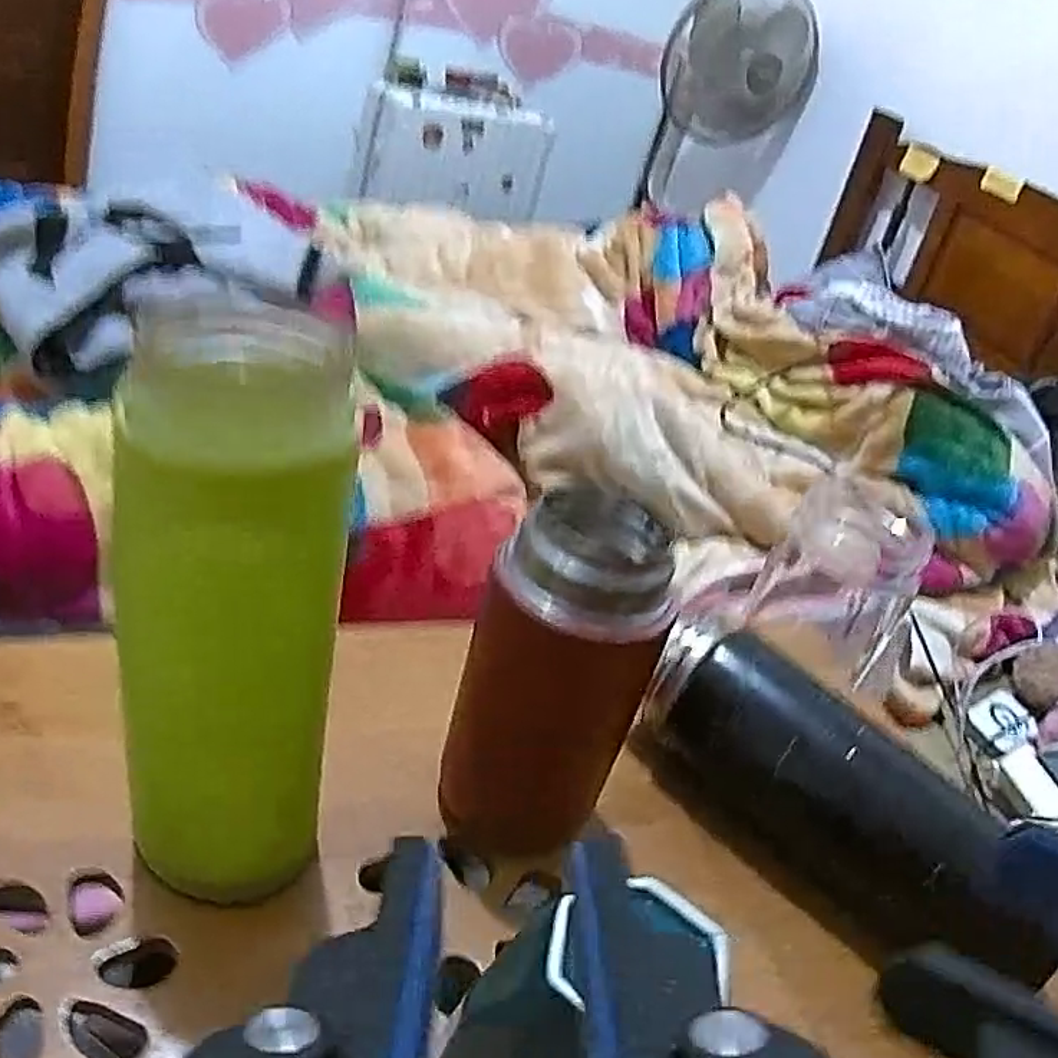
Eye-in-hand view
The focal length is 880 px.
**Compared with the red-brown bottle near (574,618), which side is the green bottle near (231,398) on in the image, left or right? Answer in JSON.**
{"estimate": "left"}

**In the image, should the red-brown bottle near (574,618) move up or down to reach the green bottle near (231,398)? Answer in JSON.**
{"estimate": "up"}

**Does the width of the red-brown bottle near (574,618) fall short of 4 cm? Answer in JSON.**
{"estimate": false}

